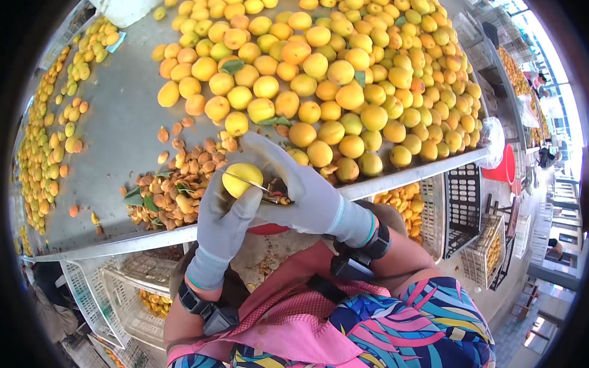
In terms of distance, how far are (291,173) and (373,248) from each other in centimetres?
14.7

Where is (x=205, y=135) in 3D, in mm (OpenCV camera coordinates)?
(-167, -91, 328)

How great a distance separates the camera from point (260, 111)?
0.981ft

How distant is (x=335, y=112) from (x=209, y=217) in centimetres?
26.3

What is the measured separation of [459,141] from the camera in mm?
320

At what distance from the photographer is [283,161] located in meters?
0.202

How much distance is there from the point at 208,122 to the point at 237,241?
0.793 feet

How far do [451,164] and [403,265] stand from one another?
0.299m

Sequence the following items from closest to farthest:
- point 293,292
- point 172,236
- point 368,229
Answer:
1. point 368,229
2. point 172,236
3. point 293,292

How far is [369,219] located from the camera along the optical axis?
22.9 cm

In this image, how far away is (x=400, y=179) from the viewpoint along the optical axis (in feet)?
1.054

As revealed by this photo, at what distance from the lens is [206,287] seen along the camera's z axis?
20.7 centimetres

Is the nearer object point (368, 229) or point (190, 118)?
point (368, 229)

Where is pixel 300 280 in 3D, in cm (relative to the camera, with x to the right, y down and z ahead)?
(1.3, 21.8, 39.7)

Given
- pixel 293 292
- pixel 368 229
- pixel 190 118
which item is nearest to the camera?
pixel 368 229

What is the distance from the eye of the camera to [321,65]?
27.4 centimetres

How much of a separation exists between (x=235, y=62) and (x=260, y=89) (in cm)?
7.4

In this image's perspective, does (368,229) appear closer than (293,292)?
Yes

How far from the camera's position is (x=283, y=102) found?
0.301 metres

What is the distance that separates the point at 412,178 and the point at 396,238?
145mm

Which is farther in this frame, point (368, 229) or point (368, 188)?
point (368, 188)

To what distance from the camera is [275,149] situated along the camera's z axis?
20.2 cm

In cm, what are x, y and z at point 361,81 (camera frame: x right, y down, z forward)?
(12.6, -19.9, 31.7)
